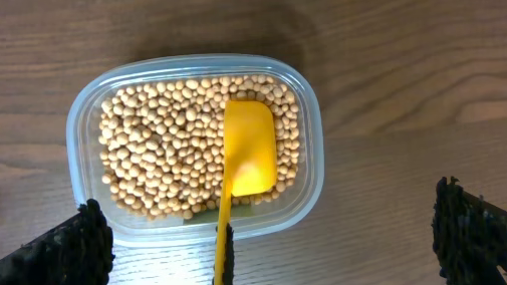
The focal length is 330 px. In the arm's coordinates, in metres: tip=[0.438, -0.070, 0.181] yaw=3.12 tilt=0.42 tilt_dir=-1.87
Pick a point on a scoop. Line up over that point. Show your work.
Scoop: at (248, 123)
Going straight down, the gripper lands at: (238, 156)
Gap right in the image ≈ 0.007 m
Gap up in the image ≈ 0.020 m
Image right, in the arm's axes = (cos(yaw), sin(yaw)) = (cos(3.12), sin(3.12)) = (-1.000, 0.022)
Image up, in the arm's axes = (-sin(yaw), cos(yaw)) = (-0.022, -1.000)
Move = gap right × image right + gap up × image up = 0.007 × (-1.000, 0.022) + 0.020 × (-0.022, -1.000) = (-0.007, -0.020) m
Target = tip + move = (0.438, -0.070) + (-0.007, -0.020) = (0.431, -0.090) m
Distance to move = √((-0.007)² + (-0.020)²) = 0.021 m
Lined up to begin with (within 0.02 m)? 0.021 ≥ 0.02, so no
